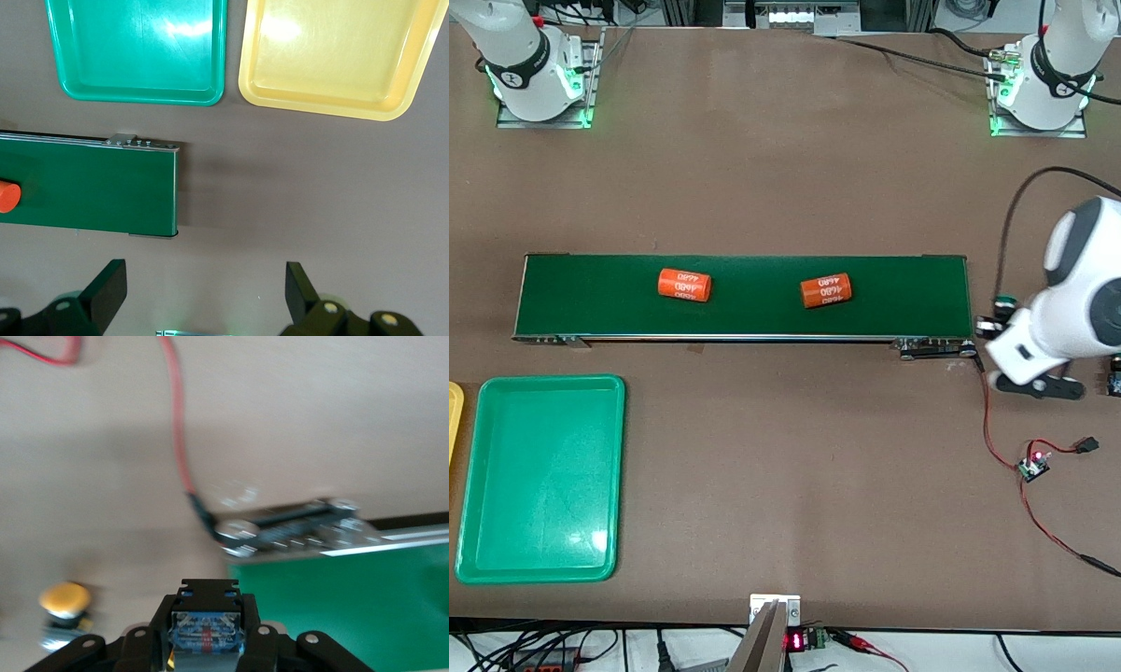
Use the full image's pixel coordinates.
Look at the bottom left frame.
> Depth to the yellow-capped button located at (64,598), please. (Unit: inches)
Approx. 11.0 in
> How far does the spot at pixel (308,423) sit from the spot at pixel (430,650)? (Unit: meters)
Approx. 0.247 m
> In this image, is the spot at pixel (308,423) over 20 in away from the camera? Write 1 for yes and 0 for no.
0
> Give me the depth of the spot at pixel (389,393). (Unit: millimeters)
Approx. 240 mm
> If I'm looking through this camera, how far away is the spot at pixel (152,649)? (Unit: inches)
Approx. 4.1 in
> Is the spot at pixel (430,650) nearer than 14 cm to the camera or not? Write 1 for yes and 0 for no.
0
